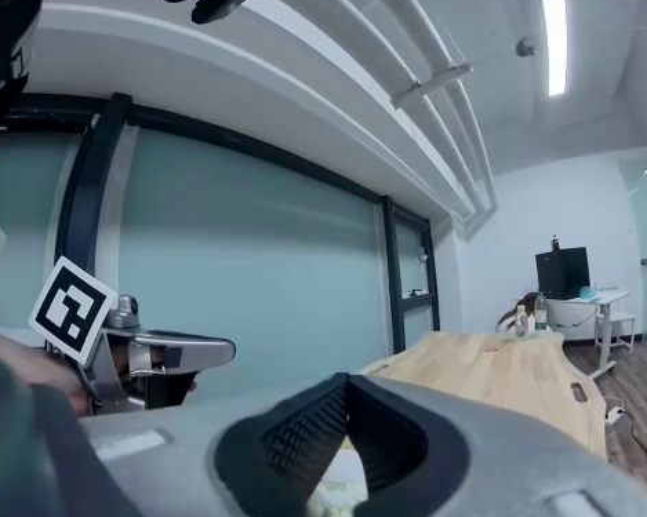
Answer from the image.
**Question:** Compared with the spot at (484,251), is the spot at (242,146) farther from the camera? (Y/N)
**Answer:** N

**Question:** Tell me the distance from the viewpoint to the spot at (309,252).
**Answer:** 113.4 centimeters

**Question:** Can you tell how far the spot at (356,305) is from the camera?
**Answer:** 132.2 centimeters

